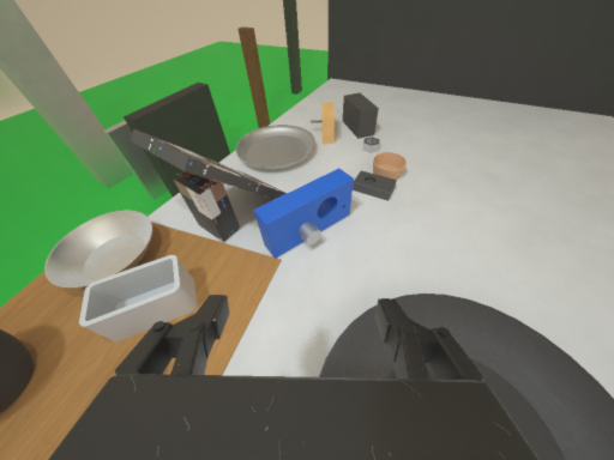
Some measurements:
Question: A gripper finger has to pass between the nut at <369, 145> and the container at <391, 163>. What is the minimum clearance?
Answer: ~1.8 inches.

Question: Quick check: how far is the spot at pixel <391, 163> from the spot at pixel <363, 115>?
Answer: ~5.0 inches.

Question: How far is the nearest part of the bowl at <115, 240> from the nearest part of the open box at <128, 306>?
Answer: ~0.5 inches.

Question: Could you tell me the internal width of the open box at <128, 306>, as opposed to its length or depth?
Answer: ~1.8 inches.

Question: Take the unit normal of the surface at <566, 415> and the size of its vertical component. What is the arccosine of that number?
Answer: ~18°.

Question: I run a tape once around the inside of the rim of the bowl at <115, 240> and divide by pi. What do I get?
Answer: ~5.1 inches.

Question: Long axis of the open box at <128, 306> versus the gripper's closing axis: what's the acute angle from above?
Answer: ~25°.

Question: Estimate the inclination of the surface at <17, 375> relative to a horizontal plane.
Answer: ~75°.

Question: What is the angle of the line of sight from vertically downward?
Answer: ~41°.

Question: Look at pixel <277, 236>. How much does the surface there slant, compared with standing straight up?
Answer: ~0°.

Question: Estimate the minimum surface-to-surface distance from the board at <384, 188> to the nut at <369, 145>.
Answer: ~3.5 inches.

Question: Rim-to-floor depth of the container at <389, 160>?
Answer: ~1.0 inches.

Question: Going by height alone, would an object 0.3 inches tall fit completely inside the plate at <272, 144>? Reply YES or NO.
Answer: YES.

